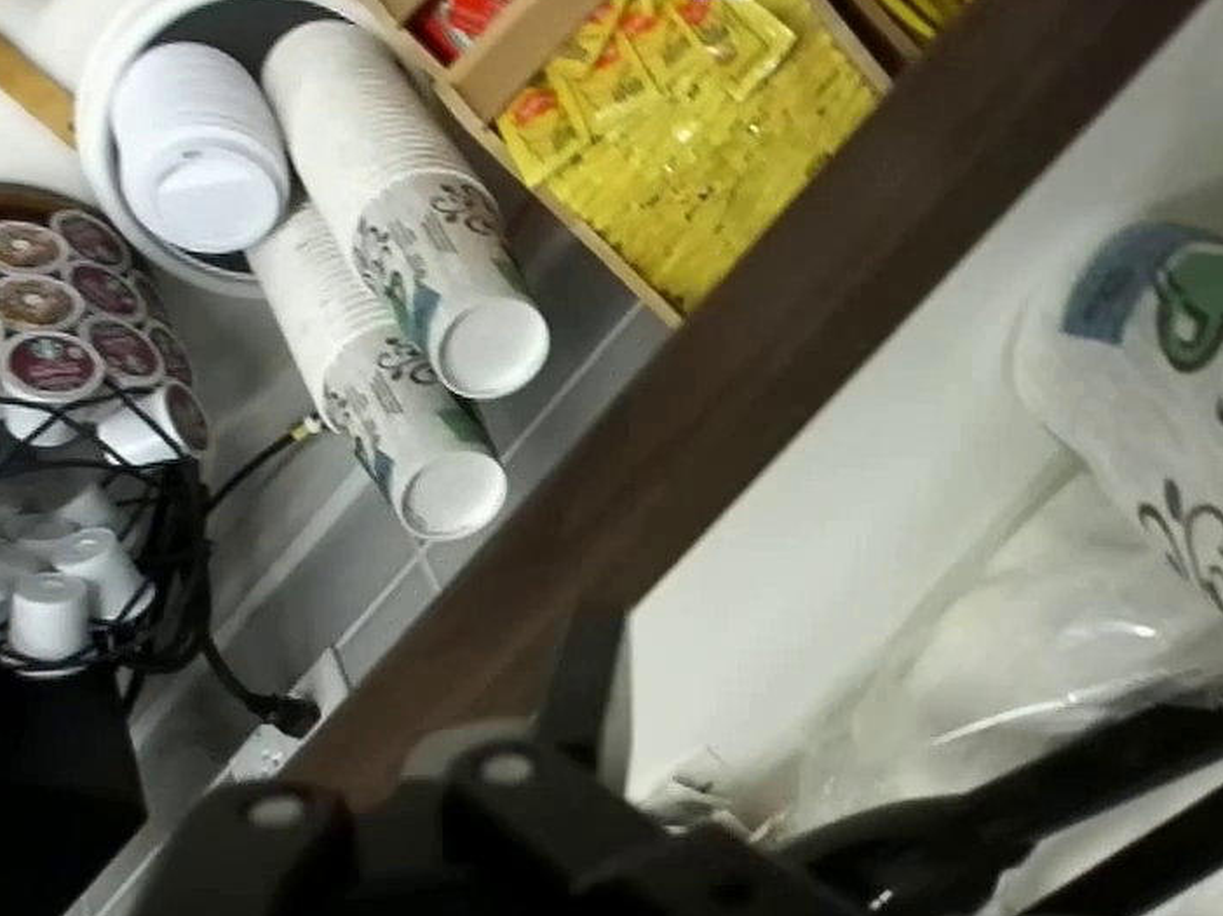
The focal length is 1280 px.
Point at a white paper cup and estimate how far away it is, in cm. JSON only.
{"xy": [431, 256], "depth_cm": 64.0}
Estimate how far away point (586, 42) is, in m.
0.59
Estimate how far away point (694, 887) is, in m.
0.09
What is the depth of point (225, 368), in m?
0.94
